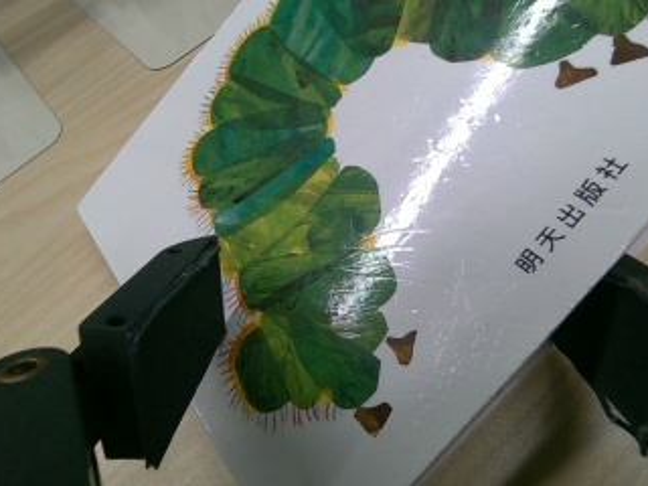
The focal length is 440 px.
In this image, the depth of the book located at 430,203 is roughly 0.080 m.
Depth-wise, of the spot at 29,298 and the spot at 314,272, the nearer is the spot at 314,272.
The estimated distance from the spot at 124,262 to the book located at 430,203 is 0.083 m.
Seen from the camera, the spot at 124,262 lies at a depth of 0.120 m.
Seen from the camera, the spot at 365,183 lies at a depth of 0.087 m.
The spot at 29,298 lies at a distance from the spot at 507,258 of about 0.156 m.
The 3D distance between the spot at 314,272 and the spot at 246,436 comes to 0.034 m.
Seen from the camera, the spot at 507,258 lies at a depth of 0.072 m.
